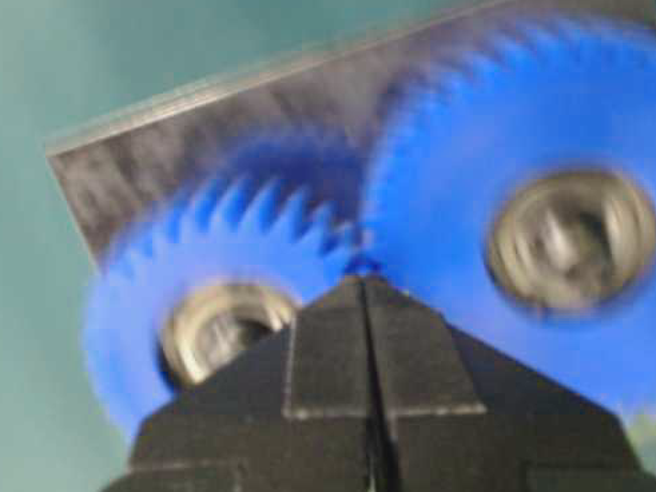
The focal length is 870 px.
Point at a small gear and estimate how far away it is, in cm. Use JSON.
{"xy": [218, 312], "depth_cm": 17.4}
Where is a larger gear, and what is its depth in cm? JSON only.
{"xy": [572, 231], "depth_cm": 16.7}
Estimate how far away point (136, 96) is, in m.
0.221
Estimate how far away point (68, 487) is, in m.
0.269
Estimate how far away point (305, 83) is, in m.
0.203
